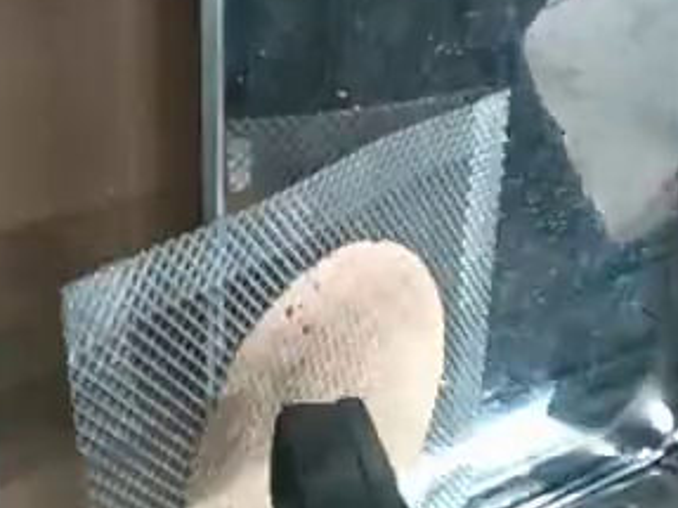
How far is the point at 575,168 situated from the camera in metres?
0.243

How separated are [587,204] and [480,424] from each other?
0.066 m

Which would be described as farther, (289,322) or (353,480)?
(289,322)

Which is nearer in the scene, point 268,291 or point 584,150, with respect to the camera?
point 268,291

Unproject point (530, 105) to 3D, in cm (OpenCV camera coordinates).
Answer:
(4.5, -3.6, 22.3)

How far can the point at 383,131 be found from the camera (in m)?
0.201

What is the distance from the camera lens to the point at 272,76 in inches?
6.94

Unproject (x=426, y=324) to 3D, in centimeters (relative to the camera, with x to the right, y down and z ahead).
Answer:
(1.9, 1.6, 22.1)

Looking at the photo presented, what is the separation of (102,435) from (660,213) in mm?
183

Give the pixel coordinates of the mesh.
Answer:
(150, 383)

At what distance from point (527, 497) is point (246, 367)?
0.148 m

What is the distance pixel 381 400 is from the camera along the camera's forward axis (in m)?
0.214

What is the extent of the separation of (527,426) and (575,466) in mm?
33

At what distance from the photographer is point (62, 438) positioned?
18.4cm

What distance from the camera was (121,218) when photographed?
6.71 inches

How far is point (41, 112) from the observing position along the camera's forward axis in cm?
15.2

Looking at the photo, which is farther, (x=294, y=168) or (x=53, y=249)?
(x=294, y=168)

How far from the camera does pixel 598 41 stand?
0.750ft
